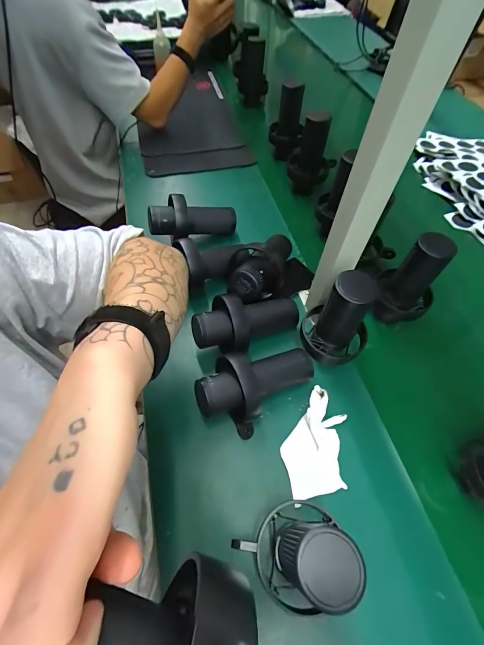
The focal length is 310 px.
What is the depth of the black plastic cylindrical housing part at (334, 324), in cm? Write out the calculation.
Edges: (375, 279), (311, 356)
Actual span: about 14.3 cm
Apparent span = sqrt((375 - 311)^2 + (356 - 279)^2) = 100 px
Depth = focal length * actual span / apparent span = 310 * 14.3 / 100 = 44.3 cm
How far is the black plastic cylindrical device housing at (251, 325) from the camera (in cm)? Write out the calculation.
Edges: (191, 322), (298, 322)
Actual span: about 17.3 cm
Apparent span = 298 - 191 = 107 px
Depth = focal length * actual span / apparent span = 310 * 17.3 / 107 = 50.1 cm
